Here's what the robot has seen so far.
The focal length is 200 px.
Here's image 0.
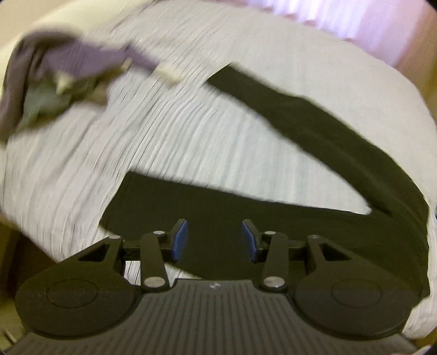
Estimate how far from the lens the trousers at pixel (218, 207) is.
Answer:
347 mm
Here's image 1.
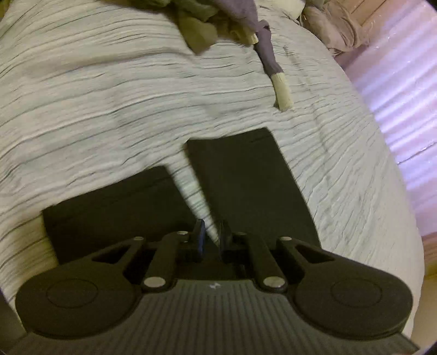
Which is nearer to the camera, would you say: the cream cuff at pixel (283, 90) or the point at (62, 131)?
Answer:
the point at (62, 131)
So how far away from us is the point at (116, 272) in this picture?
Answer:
63 mm
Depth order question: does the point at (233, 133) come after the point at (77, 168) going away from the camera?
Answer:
yep
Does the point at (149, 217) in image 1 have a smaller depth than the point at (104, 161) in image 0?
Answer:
yep
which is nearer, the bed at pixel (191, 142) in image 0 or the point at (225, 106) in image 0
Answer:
the bed at pixel (191, 142) in image 0
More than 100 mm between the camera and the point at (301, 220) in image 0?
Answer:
yep
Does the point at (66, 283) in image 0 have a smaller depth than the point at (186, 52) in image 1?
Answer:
yep
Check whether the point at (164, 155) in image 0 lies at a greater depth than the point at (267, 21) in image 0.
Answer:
nope
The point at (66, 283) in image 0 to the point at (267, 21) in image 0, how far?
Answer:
1198 mm
